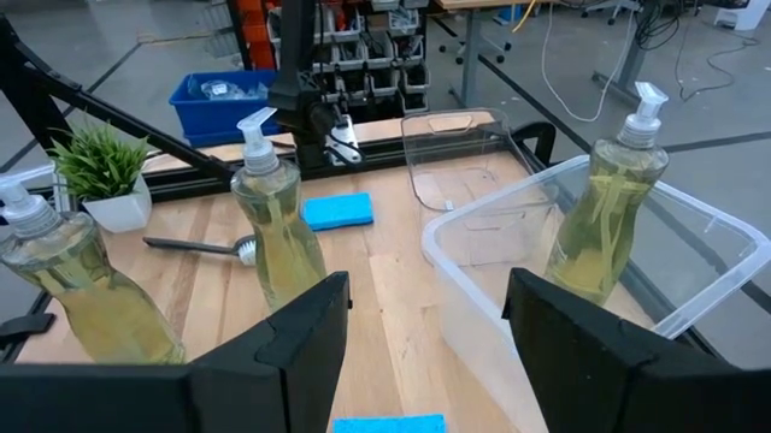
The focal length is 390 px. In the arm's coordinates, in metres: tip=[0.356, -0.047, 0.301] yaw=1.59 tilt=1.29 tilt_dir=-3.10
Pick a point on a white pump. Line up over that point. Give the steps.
White pump: pixel (260, 160)
Where the gripper would land: below the image
Offset right in the image ≈ -0.124 m
Offset up in the image ≈ 0.216 m
Image right, in the arm's axes = (cos(yaw), sin(yaw)) = (cos(1.59), sin(1.59)) = (-0.019, 1.000)
Image up, in the arm's axes = (-sin(yaw), cos(yaw)) = (-1.000, -0.019)
Move = offset right × image right + offset up × image up = -0.124 × (-0.019, 1.000) + 0.216 × (-1.000, -0.019) = (-0.214, -0.128) m
Target = tip + move = (0.356, -0.047) + (-0.214, -0.128) = (0.142, -0.175) m
Distance to move = √((-0.214)² + (-0.128)²) = 0.249 m
Lined up before moving (within 0.02 m)? 0.249 ≥ 0.02, so no
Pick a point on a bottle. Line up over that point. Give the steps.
Bottle: pixel (52, 251)
Where the gripper would land: below the image
Offset right in the image ≈ -0.273 m
Offset up in the image ≈ 0.140 m
Image right, in the arm's axes = (cos(yaw), sin(yaw)) = (cos(1.59), sin(1.59)) = (-0.019, 1.000)
Image up, in the arm's axes = (-sin(yaw), cos(yaw)) = (-1.000, -0.019)
Move = offset right × image right + offset up × image up = -0.273 × (-0.019, 1.000) + 0.140 × (-1.000, -0.019) = (-0.135, -0.276) m
Target = tip + move = (0.356, -0.047) + (-0.135, -0.276) = (0.221, -0.323) m
Distance to move = √((-0.135)² + (-0.276)²) = 0.307 m
Lined up before moving (within 0.02 m)? 0.307 ≥ 0.02, so no
